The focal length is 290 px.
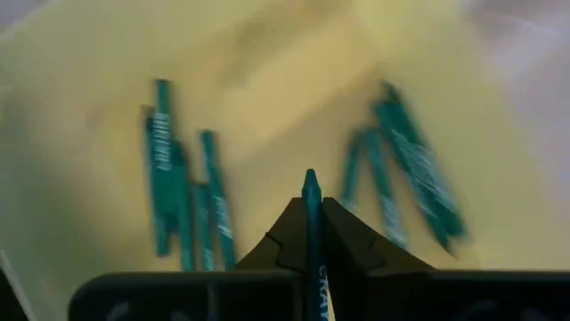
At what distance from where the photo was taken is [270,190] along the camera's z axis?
0.577 feet

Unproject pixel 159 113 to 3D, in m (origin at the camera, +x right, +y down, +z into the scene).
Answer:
(-0.078, -0.030, 0.175)

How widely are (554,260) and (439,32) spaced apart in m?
0.143

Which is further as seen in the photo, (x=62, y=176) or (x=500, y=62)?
(x=62, y=176)

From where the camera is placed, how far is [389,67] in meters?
0.162

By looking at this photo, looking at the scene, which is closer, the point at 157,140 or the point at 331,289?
the point at 331,289

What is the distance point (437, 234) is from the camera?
16.4 centimetres

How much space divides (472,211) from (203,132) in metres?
0.164

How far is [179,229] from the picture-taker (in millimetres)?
181

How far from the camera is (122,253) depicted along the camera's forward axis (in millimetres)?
191

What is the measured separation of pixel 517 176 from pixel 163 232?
211 millimetres

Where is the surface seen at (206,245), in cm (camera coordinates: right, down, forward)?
(-5.1, 5.2, 18.2)

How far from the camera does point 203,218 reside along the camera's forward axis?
17.9cm

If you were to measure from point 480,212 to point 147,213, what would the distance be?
7.94 inches

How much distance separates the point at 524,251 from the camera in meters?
0.162

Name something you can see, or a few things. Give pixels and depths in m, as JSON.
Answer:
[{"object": "green crayon", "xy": [311, 201], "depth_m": 0.100}]

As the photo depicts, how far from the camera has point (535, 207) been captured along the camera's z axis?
159 mm

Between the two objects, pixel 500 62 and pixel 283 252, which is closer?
pixel 283 252
